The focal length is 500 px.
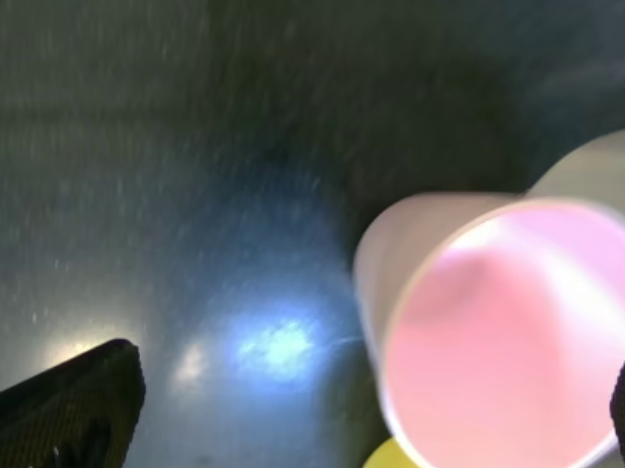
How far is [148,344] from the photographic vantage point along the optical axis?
0.608 ft

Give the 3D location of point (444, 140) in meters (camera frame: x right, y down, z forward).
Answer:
(0.052, -0.037, 0.190)

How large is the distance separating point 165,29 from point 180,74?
0.01 metres

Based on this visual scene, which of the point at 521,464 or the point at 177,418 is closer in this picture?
the point at 521,464

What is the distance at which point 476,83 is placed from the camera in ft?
0.62

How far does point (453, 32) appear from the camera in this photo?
183 millimetres

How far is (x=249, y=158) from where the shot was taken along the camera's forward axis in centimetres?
17.9

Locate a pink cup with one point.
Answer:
[516,352]

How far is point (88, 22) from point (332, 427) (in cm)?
17.2

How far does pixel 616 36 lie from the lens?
194mm

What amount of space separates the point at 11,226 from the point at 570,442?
0.594 ft

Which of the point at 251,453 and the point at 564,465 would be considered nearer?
the point at 564,465

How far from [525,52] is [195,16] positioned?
125 millimetres

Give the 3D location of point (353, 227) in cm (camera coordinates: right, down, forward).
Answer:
(1.6, -0.2, 19.0)

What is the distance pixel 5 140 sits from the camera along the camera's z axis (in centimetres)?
16.5

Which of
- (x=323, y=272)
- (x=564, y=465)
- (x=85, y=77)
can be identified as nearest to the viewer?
(x=564, y=465)

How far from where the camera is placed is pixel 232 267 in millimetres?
185

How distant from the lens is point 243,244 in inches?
7.26
